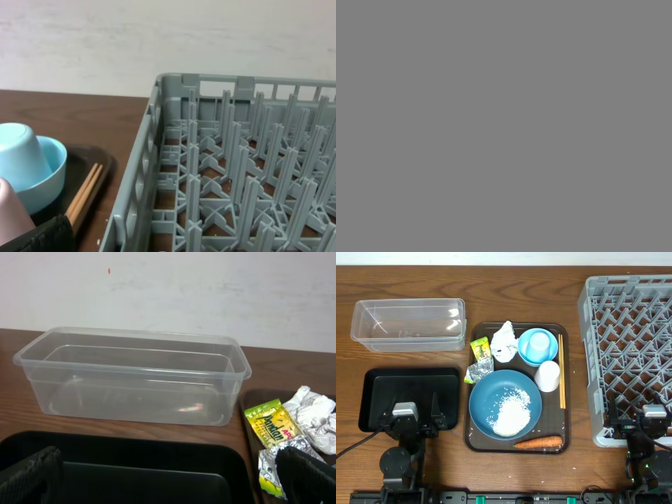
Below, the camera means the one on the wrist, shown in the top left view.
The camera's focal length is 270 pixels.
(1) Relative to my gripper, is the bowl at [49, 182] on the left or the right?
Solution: Left.
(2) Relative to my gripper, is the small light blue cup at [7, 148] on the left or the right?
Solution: Left.
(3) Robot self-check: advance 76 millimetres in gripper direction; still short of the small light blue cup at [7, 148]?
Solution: Yes.
